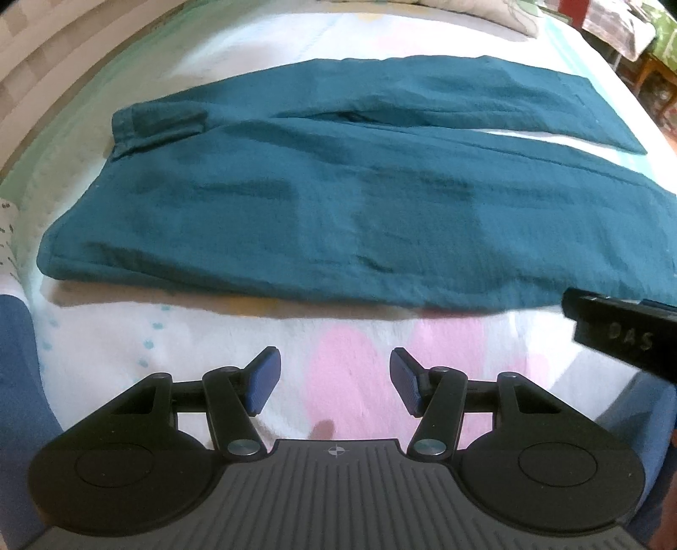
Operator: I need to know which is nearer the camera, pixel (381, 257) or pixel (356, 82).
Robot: pixel (381, 257)
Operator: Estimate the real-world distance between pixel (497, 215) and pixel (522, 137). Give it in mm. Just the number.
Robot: 132
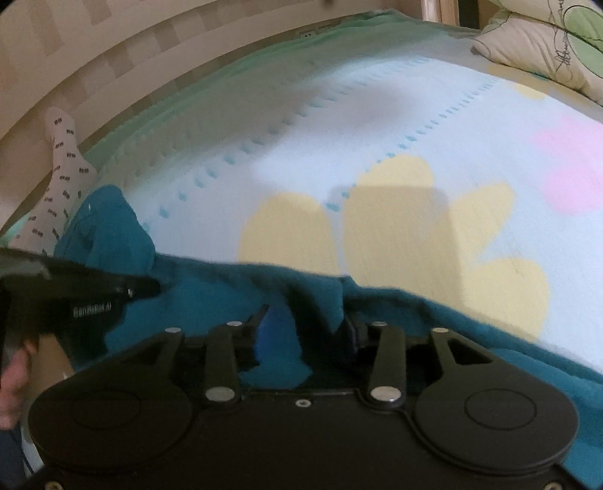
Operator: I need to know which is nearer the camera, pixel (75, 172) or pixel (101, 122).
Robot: pixel (75, 172)
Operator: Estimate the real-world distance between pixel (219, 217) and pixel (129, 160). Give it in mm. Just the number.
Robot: 321
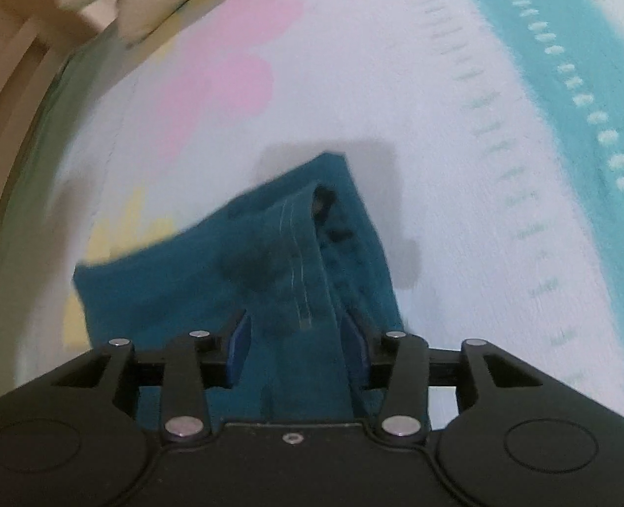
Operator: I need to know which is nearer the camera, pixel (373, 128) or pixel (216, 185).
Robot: pixel (373, 128)
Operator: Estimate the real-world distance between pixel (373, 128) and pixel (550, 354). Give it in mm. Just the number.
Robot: 184
